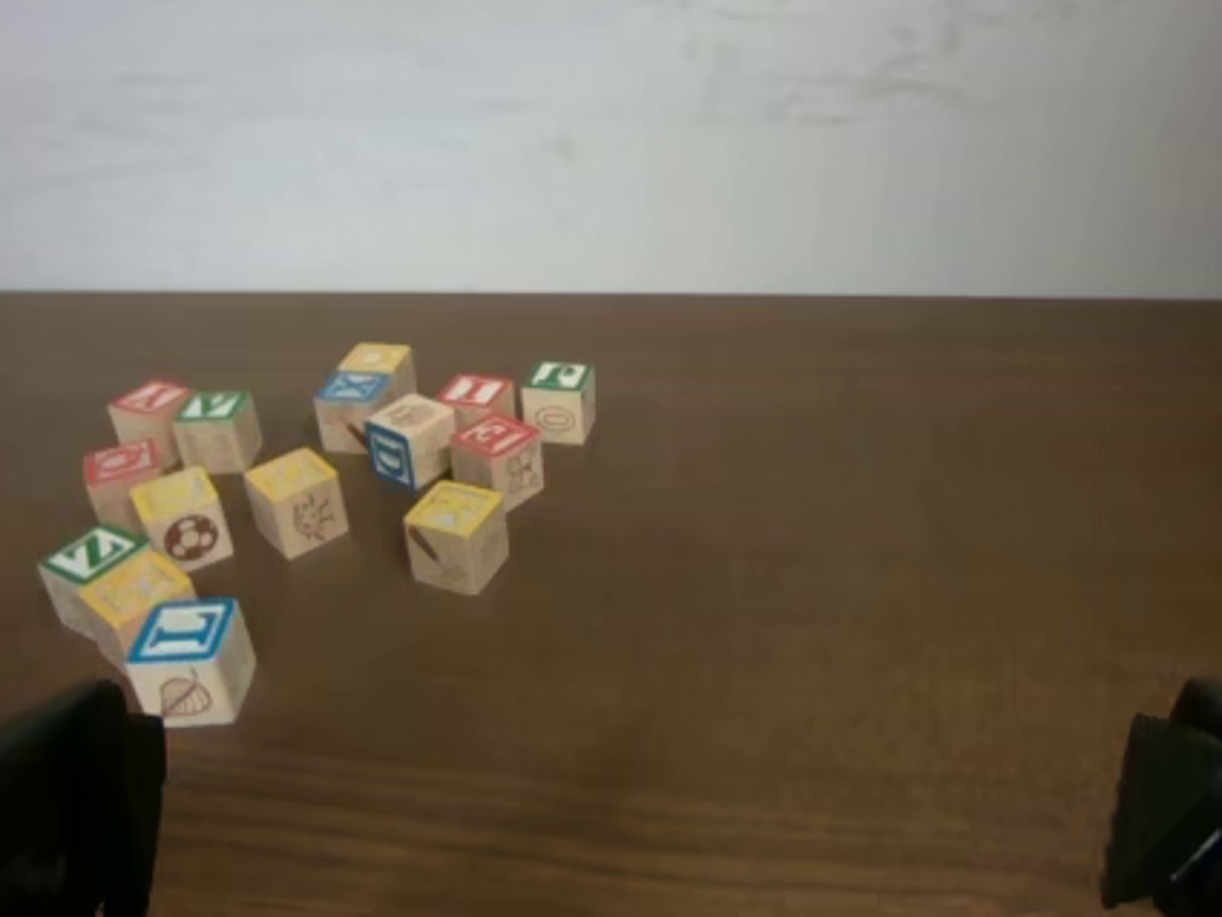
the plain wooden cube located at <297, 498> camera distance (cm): 38.6
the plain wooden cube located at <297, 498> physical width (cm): 3.5
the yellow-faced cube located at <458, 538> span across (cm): 4.0
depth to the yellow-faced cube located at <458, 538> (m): 0.358
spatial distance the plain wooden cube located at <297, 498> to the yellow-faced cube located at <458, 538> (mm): 77
